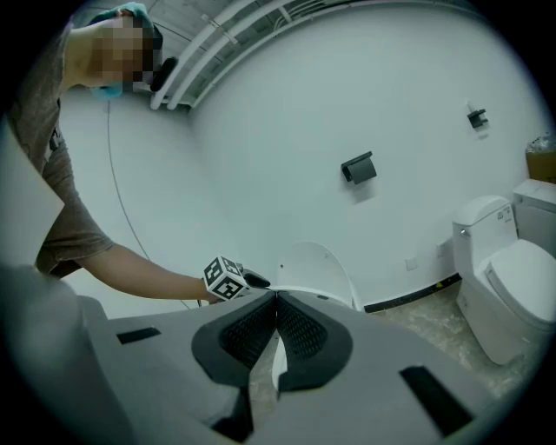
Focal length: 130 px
Of the two, the surface at column 174, row 189 and the surface at column 386, row 129, the one nearest the camera is the surface at column 386, row 129.
Between the surface at column 238, row 214 and the surface at column 284, row 164, the one that comes first in depth is the surface at column 284, row 164.
Between the surface at column 307, row 115 and the surface at column 371, row 146, the one lying at greater depth is the surface at column 307, row 115.
The camera is separated from the surface at column 245, row 141 by 92.0 cm.
The distance from the surface at column 284, row 164 to the surface at column 245, row 141 is 39.8 cm.
